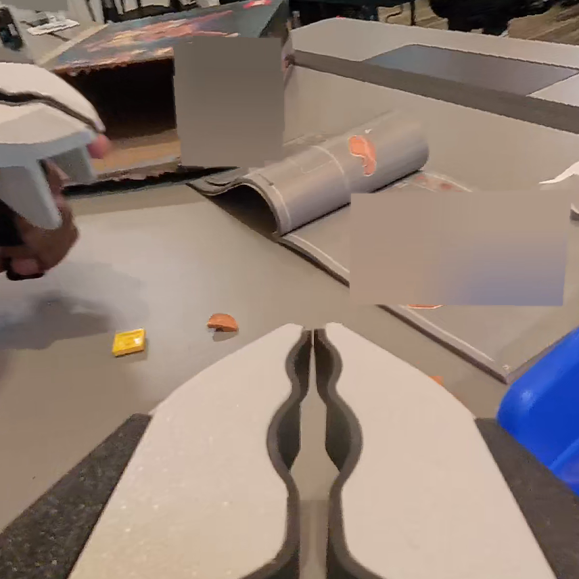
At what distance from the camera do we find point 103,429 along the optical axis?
25.5cm

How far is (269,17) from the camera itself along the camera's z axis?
0.623 meters

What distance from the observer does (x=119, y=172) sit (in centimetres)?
49.1

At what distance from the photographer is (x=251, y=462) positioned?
82mm

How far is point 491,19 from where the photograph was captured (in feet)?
9.533

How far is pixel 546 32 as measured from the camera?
12.607 ft

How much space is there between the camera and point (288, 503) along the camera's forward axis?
0.246 feet
